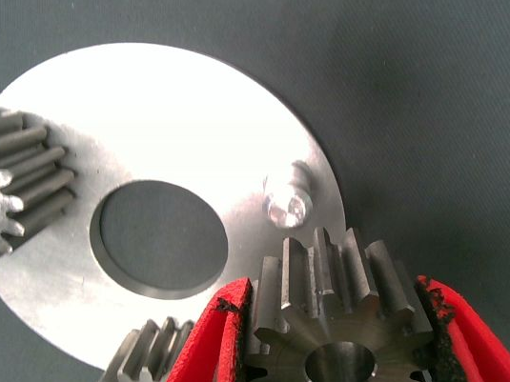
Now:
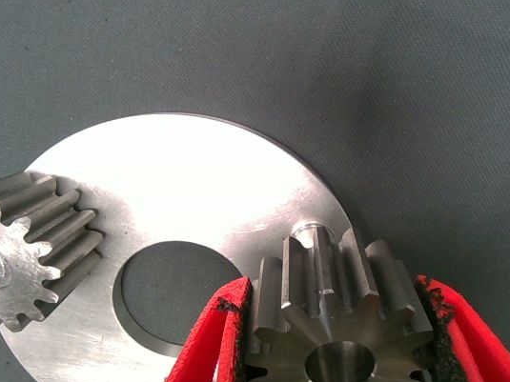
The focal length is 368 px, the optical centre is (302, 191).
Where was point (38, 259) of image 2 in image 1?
[0, 189]
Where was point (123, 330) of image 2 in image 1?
[103, 271]
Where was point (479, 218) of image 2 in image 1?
[465, 157]
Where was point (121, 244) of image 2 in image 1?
[94, 183]
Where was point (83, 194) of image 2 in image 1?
[51, 131]
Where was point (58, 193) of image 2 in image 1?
[24, 128]
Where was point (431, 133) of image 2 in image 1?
[413, 64]
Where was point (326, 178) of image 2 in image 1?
[302, 114]
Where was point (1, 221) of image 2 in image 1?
out of view
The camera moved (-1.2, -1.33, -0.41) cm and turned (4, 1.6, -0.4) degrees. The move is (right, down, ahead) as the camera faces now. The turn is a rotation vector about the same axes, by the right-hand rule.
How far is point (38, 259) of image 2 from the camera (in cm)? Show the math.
In image 1: (0, 189)
Lens distortion: small
With the camera's turn undone = (0, 189) rotated by (-4, -1.6, 0.4) degrees = (-18, 213)
Shift in x = -18 − 38 = -56 px
Pixels from centre = -18 − 302 = -320 px
Depth = (focal length × move right − pixels from centre × move ahead) / shift = (368 × (-1.2) − (-320) × (-0.41)) / (-56) = (-441.6 − 131.2) / (-56) = -572.8 / (-56) = 10.2 cm
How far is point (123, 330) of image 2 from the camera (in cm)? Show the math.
In image 1: (103, 271)
Lens distortion: small
With the camera's turn undone = (103, 271) rotated by (-4, -1.6, 0.4) degrees = (85, 298)
Shift in x = 85 − 123 = -38 px
Pixels from centre = 85 − 302 = -217 px
Depth = (focal length × move right − pixels from centre × move ahead) / shift = (368 × (-1.2) − (-217) × (-0.41)) / (-38) = (-441.6 − 88.97) / (-38) = -530.57 / (-38) = 14.0 cm
